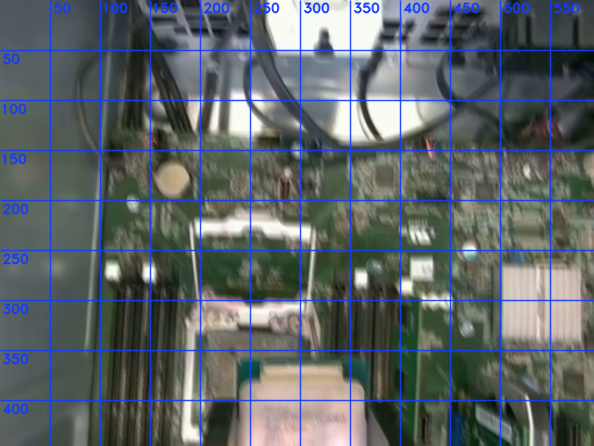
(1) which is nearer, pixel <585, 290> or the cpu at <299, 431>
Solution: The cpu at <299, 431>
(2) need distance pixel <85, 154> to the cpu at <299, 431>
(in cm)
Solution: Approx. 18.0 centimeters
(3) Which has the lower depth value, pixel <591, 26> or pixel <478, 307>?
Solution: Pixel <591, 26>
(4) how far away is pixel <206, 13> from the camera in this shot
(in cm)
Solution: Approx. 25.7 centimeters
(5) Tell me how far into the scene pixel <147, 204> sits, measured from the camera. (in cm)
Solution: Approx. 26.3 centimeters
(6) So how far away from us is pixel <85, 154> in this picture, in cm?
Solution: Approx. 23.9 centimeters
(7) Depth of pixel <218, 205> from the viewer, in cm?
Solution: Approx. 26.4 centimeters
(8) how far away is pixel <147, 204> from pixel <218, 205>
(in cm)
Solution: Approx. 4.2 centimeters
